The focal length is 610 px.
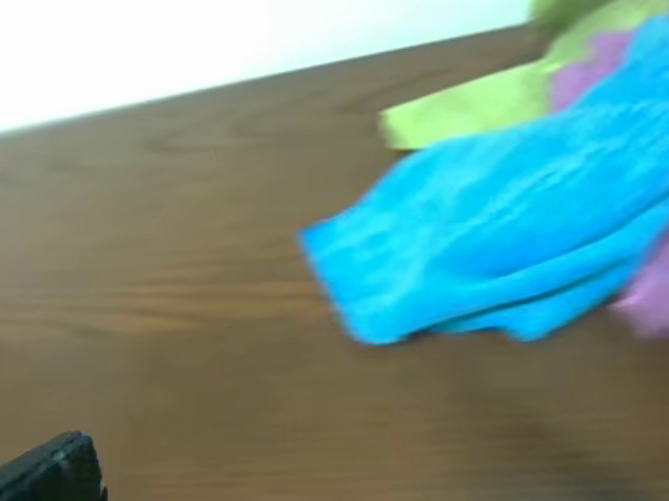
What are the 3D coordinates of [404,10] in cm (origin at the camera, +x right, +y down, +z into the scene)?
(7.0, -23.6, 58.9)

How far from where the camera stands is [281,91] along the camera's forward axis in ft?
1.937

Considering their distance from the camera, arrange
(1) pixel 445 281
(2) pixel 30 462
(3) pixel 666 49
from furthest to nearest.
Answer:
1. (3) pixel 666 49
2. (1) pixel 445 281
3. (2) pixel 30 462

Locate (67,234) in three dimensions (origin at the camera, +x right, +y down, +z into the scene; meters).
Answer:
(-0.215, -0.013, 0.506)

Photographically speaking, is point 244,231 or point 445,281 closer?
point 445,281

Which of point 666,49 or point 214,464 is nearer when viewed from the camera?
point 214,464

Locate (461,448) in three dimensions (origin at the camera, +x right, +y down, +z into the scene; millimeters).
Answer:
(57, 87, 261)

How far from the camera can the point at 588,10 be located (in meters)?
0.440

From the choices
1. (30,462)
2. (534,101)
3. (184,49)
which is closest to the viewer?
(30,462)

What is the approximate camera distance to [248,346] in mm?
349

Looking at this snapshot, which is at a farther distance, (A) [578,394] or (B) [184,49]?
(B) [184,49]

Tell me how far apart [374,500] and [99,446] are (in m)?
0.158

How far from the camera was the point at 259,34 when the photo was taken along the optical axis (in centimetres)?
63.1

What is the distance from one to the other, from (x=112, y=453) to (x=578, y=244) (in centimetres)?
26.1

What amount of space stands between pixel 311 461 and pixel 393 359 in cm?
6.5

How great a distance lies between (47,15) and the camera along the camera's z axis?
66.0cm

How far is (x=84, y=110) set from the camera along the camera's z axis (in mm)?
719

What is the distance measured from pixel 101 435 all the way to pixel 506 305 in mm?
226

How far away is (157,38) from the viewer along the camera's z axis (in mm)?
654

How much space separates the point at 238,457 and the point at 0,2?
59.6 centimetres

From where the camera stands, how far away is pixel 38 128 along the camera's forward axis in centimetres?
70.1

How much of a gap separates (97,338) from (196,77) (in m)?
0.371

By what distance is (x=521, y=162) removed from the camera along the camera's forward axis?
312 millimetres
